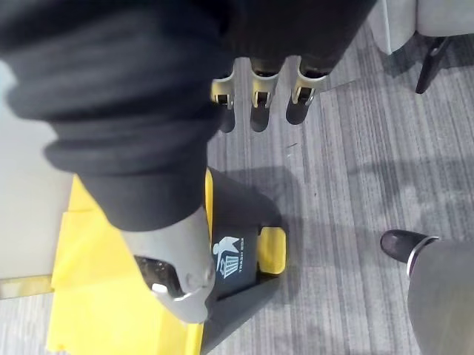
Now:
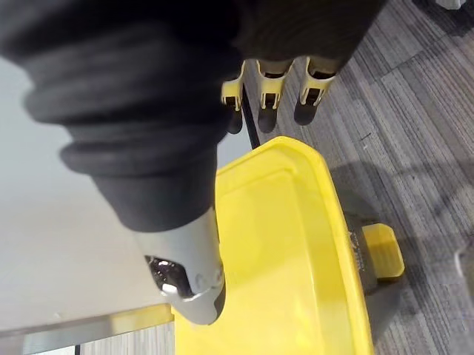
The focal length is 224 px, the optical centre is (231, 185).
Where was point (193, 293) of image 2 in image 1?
on the gripper
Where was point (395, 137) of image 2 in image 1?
[313, 154]
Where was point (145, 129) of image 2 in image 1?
on the gripper
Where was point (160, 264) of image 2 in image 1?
on the gripper
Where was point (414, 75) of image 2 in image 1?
[345, 100]
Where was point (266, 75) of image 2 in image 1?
on the gripper
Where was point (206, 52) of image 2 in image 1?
on the gripper
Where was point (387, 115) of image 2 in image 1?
[314, 131]
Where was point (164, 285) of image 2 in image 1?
on the gripper
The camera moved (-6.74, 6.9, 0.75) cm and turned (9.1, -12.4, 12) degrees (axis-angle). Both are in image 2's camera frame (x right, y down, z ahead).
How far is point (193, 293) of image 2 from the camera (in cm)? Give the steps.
Same point in image 1: it moves with the camera, so can't triangulate
Depth: about 7.6 cm
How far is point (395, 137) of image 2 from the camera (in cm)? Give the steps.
Same point in image 1: (313, 154)
Lens distortion: small
Without the rotation = (313, 154) rotated by (-9.1, 12.4, -12) degrees = (366, 165)
Disparity in x = 366 - 395 = -29 px
Pixels from centre = 366 - 231 = 135 px
Depth = (focal length * move right - pixels from centre * move ahead) / disparity = (224 * (-6.74) - 135 * 0.75) / (-29) = (-1509.76 - 101.25) / (-29) = -1611.01 / (-29) = 55.6 cm
